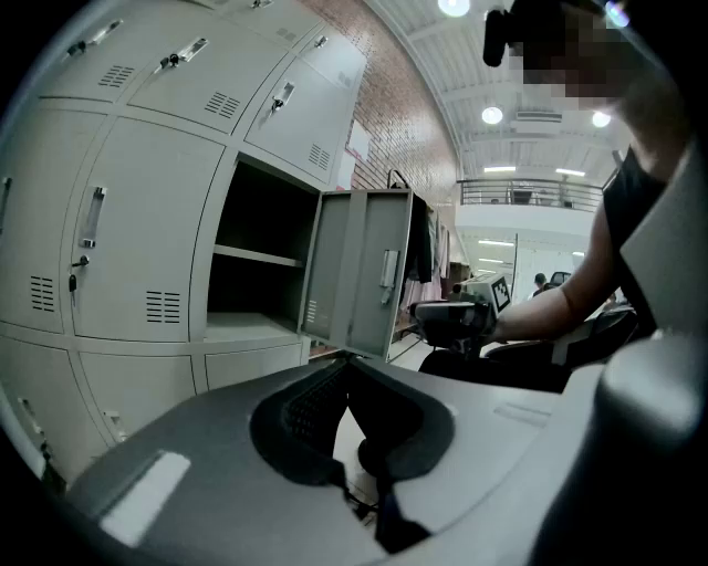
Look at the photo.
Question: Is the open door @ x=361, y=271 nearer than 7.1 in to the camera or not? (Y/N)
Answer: N

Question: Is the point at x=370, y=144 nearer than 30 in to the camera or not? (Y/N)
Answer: N

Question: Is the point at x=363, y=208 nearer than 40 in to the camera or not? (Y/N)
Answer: Y

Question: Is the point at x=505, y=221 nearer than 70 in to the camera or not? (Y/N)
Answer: N

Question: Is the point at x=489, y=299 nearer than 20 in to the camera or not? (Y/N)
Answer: Y

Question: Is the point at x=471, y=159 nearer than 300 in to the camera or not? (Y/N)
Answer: Y

